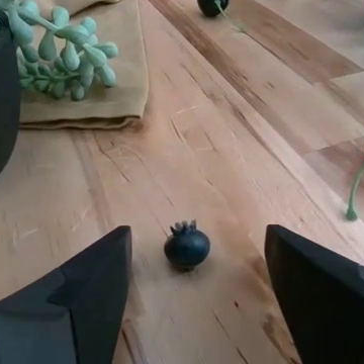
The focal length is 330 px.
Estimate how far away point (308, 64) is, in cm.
20.9
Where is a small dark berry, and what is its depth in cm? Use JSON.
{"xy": [187, 246], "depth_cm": 10.7}
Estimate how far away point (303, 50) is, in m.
0.22
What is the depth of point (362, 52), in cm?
22.1
